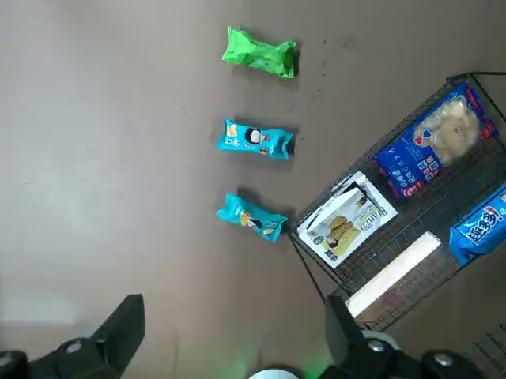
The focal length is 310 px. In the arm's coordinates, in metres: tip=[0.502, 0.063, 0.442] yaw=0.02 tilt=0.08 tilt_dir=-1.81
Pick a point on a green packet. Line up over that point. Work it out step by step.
Green packet: at (274, 59)
Going straight down, the gripper lands at: (254, 176)
Gap right in the image ≈ 0.035 m
Gap up in the image ≈ 0.200 m
Image right, in the arm's axes = (cos(yaw), sin(yaw)) = (cos(0.02), sin(0.02)) = (1.000, 0.020)
Image up, in the arm's axes = (-sin(yaw), cos(yaw)) = (-0.020, 1.000)
Move = gap right * image right + gap up * image up = 0.035 * (1.000, 0.020) + 0.200 * (-0.020, 1.000) = (0.031, 0.201) m
Goal = tip + move = (0.502, 0.063) + (0.031, 0.201) = (0.533, 0.264) m
Distance to move = sqrt(0.031^2 + 0.201^2) = 0.203 m
Already lined up (within 0.02 m)? 0.203 >= 0.02, so no
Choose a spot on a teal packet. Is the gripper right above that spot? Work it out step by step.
Teal packet: at (239, 212)
Going straight down, the gripper lands at: (254, 176)
Gap right in the image ≈ -0.027 m
Gap up in the image ≈ -0.060 m
Image right, in the arm's axes = (cos(yaw), sin(yaw)) = (cos(0.02), sin(0.02)) = (1.000, 0.020)
Image up, in the arm's axes = (-sin(yaw), cos(yaw)) = (-0.020, 1.000)
Move = gap right * image right + gap up * image up = -0.027 * (1.000, 0.020) + (-0.060) * (-0.020, 1.000) = (-0.026, -0.061) m
Goal = tip + move = (0.502, 0.063) + (-0.026, -0.061) = (0.476, 0.002) m
Distance to move = sqrt((-0.026)^2 + (-0.061)^2) = 0.066 m
Lined up (within 0.02 m)? 0.066 >= 0.02, so no
